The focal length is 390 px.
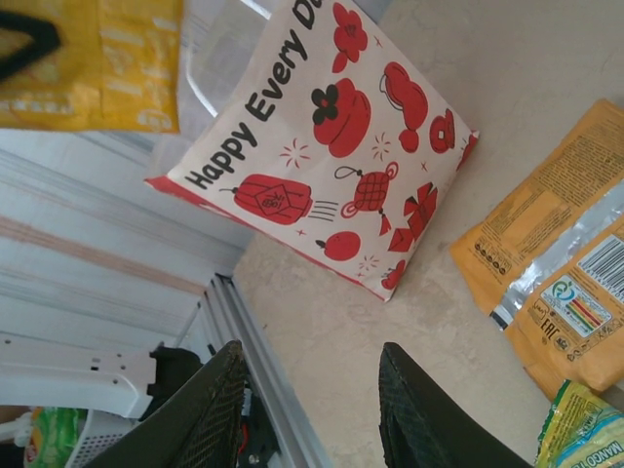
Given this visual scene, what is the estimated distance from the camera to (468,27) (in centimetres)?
48.3

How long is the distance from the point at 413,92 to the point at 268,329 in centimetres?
39.5

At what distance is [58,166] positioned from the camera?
0.620 metres

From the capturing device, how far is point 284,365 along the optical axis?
51.6 cm

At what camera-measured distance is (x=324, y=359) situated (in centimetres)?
46.2

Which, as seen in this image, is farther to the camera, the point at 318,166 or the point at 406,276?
the point at 406,276

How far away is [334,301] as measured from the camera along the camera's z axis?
48.5 centimetres

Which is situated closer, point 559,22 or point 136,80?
point 136,80

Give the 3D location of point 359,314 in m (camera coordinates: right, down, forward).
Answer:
(0.057, 0.096, 0.444)

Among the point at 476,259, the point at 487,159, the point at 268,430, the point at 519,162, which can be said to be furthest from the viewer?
the point at 268,430

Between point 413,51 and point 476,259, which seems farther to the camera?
point 413,51

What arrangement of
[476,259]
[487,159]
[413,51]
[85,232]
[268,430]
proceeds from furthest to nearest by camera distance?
[85,232] > [413,51] > [268,430] > [487,159] > [476,259]

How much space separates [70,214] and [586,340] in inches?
28.59

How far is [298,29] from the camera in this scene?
0.254 meters

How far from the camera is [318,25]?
10.34 inches

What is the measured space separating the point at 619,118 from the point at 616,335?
155mm

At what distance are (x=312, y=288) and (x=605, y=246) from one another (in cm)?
34.7

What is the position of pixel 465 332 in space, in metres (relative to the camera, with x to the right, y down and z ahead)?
(0.137, 0.089, 0.336)

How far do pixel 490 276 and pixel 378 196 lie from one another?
11.3cm

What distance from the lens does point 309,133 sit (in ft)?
0.906

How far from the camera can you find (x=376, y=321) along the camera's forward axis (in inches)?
16.50

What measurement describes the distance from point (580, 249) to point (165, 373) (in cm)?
44.8

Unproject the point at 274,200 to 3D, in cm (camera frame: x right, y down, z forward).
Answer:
(-2.8, -2.4, 30.1)
